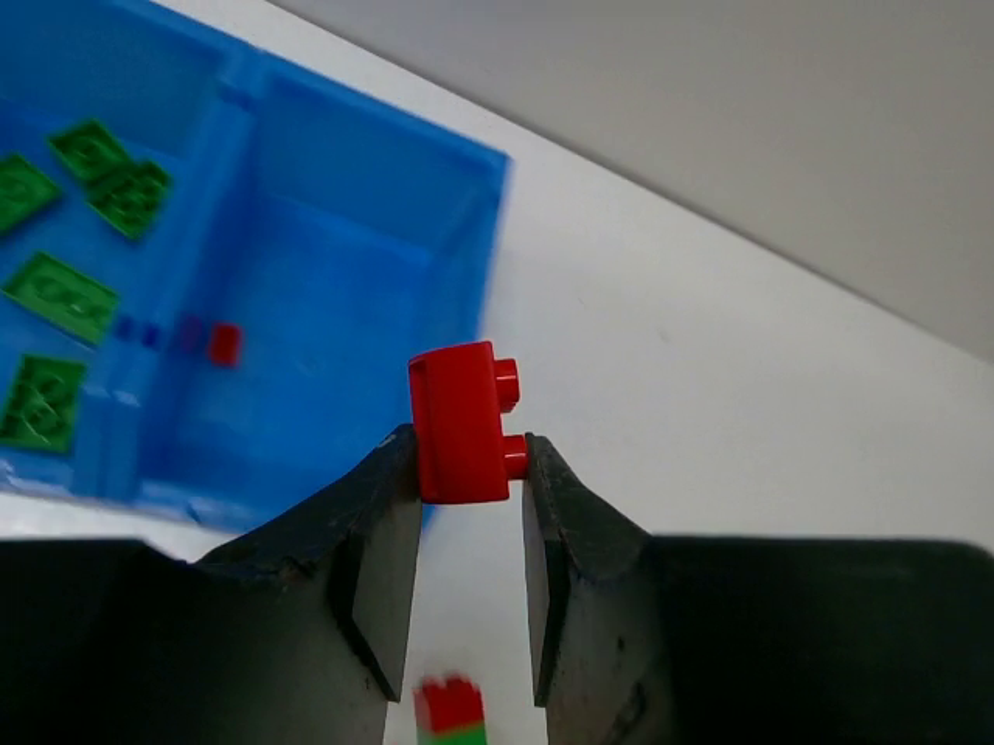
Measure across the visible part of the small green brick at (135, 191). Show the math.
Actual size ≈ 4.4 cm
Edge pixels: (108, 222), (158, 168)
Size in the image = √((158 - 108)² + (222 - 168)²) = 74 px
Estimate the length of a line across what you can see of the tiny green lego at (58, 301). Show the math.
Actual size ≈ 3.1 cm
Edge pixels: (48, 319), (76, 271)
Size in the image = √((76 - 48)² + (319 - 271)²) = 56 px
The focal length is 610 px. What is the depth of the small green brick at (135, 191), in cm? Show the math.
Distance from the camera = focal length · actual size / size in the image = 610 · 4.4 / 74 = 36.3 cm
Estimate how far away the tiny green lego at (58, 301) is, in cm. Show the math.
Distance from the camera = focal length · actual size / size in the image = 610 · 3.1 / 56 = 33.8 cm
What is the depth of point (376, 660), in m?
0.09
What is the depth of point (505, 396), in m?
0.14
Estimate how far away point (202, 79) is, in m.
0.33
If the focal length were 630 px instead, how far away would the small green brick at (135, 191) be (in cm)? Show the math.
Distance from the camera = focal length · actual size / size in the image = 630 · 4.4 / 74 = 37.5 cm
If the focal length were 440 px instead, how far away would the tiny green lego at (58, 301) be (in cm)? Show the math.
Distance from the camera = focal length · actual size / size in the image = 440 · 3.1 / 56 = 24.4 cm
